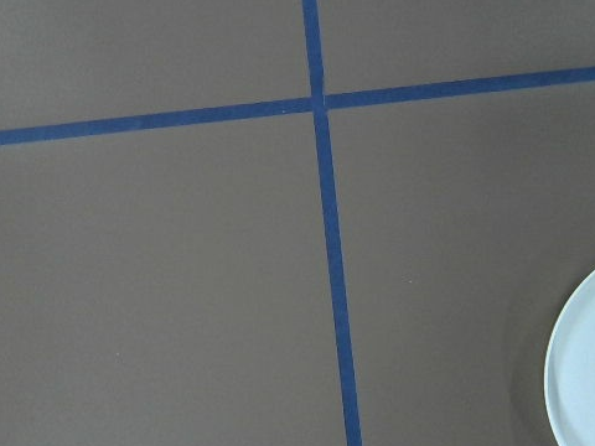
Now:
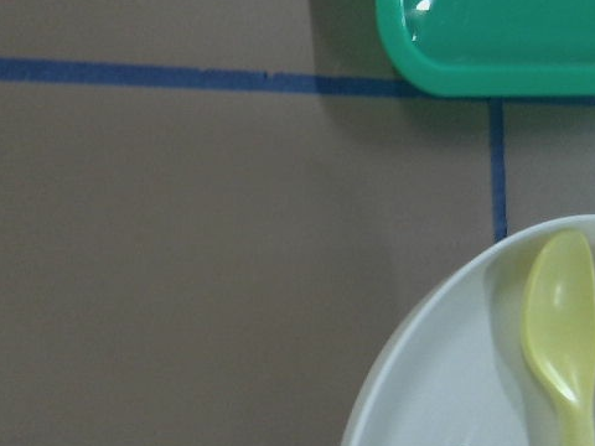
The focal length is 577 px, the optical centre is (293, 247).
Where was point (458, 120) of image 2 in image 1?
out of view
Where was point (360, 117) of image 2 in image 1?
out of view
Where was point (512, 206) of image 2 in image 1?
out of view
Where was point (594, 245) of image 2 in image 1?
out of view
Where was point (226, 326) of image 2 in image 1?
out of view
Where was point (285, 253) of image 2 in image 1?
out of view
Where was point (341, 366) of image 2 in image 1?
out of view
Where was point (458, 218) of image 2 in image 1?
out of view
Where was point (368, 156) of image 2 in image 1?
out of view
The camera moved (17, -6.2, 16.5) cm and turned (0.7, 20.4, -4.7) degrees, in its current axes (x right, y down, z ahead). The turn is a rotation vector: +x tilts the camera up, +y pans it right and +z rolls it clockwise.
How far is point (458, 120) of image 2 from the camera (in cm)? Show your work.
Match in image 1: out of view, so can't triangulate
Estimated depth ~ 33.2 cm
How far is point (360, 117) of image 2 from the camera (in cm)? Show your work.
Match in image 1: out of view, so can't triangulate
Estimated depth ~ 31.3 cm
